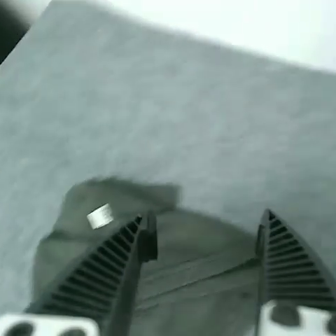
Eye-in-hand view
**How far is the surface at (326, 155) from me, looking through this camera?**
309 mm

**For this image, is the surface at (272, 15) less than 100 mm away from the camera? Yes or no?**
No

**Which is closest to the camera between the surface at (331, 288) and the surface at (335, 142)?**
The surface at (331, 288)

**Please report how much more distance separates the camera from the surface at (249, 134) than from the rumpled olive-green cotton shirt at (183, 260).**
50 mm

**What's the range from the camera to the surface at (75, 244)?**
294 mm

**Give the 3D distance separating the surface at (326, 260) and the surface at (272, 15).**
242 mm

